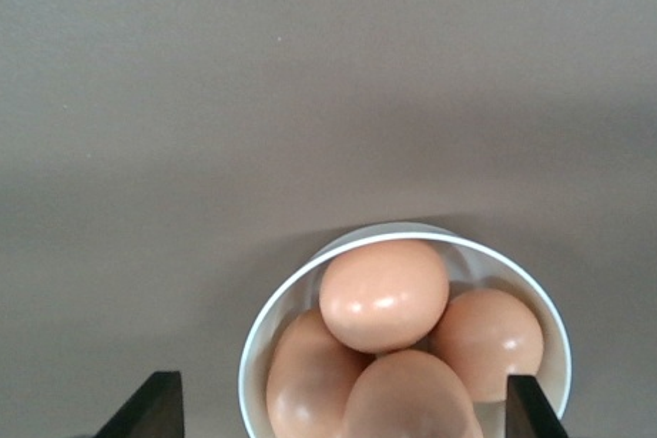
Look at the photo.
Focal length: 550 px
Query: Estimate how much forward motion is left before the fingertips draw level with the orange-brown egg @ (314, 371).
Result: 0.025 meters
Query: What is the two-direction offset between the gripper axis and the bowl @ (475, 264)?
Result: 0.045 meters right and 0.024 meters up
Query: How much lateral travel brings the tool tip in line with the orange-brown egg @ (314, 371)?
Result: 0.013 meters left
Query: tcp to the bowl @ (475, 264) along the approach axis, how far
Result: 0.048 meters
